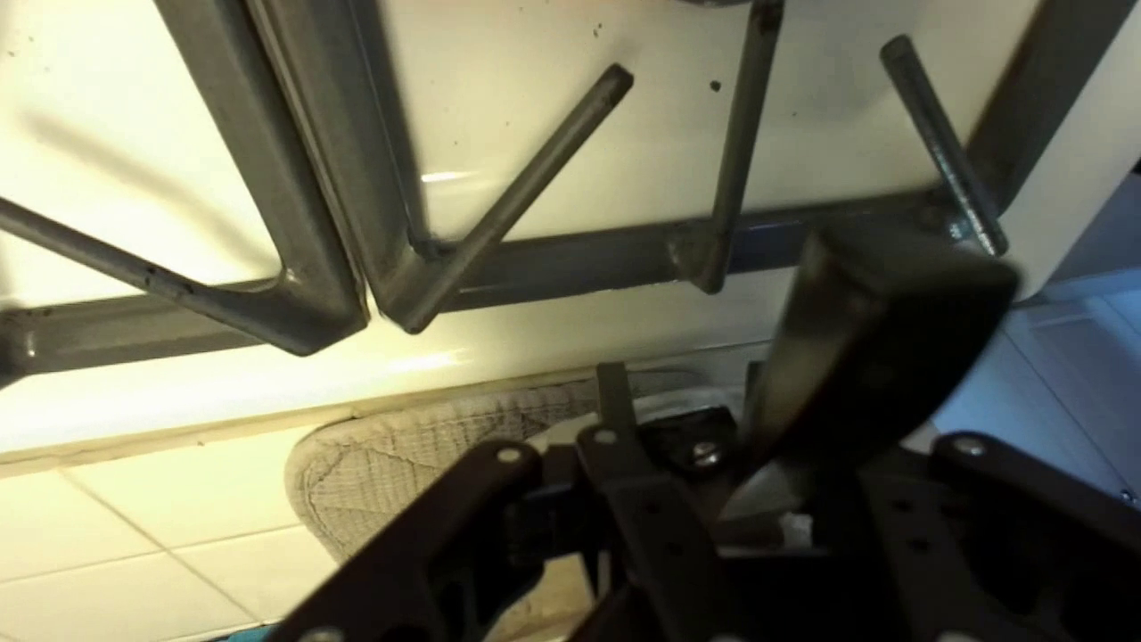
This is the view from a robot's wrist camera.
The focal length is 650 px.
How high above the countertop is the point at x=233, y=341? It's 0.0 cm up.
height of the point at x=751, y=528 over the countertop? Its height is 11.0 cm.
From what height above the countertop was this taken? It's 15.8 cm up.
